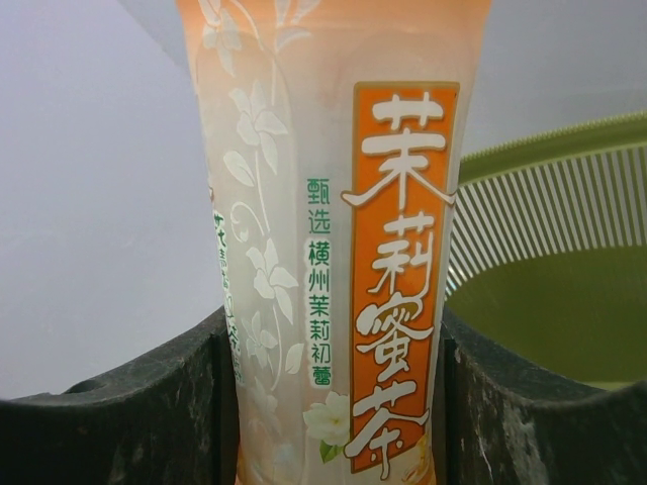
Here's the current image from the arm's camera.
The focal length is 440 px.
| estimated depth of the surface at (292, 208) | 3.0 in |
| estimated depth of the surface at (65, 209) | 24.7 in |
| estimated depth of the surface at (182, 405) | 3.3 in |
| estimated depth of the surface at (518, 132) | 13.0 in |
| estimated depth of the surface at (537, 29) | 10.1 in |
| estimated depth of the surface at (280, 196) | 3.0 in |
